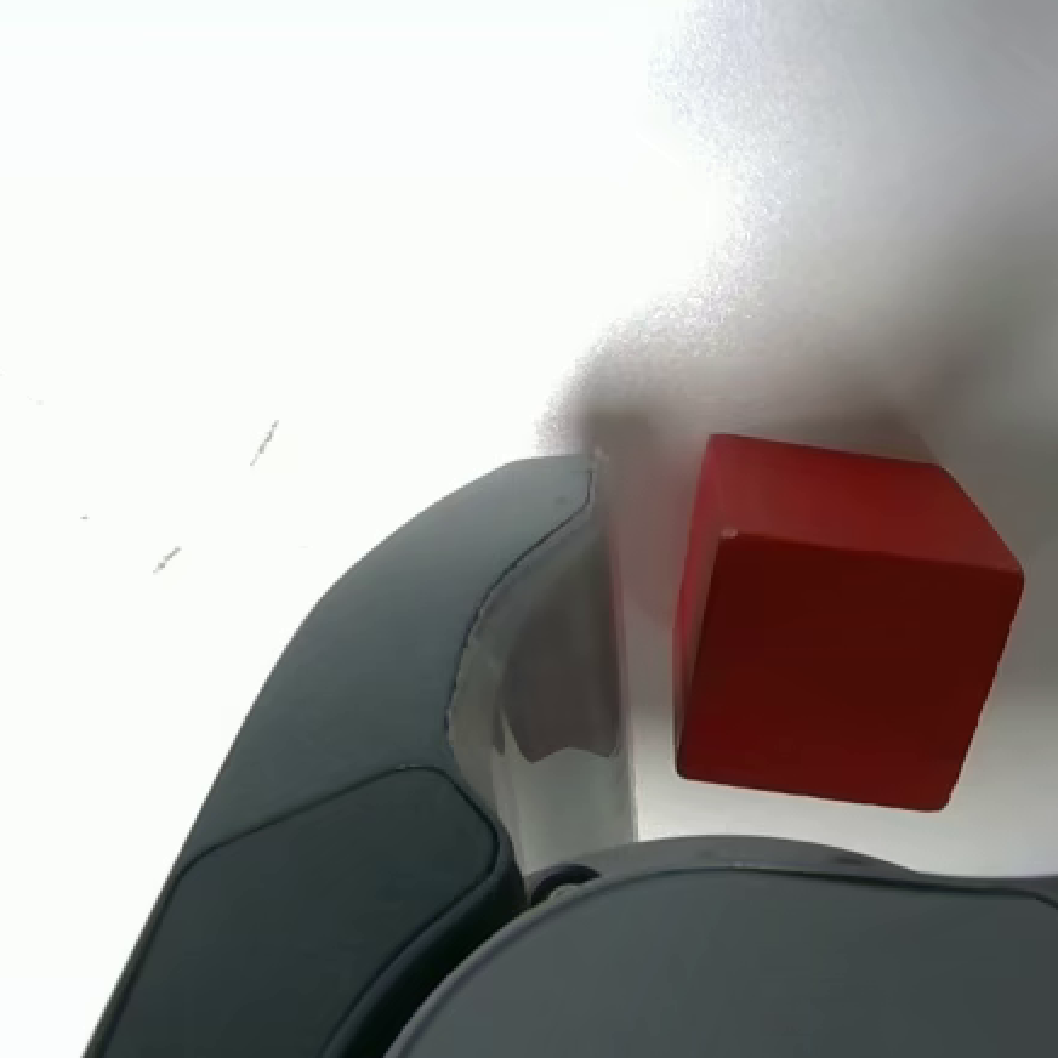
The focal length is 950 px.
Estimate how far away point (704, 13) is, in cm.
12.8
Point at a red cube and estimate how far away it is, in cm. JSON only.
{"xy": [848, 593], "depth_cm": 12.1}
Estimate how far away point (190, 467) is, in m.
0.161
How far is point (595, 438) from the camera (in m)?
0.155
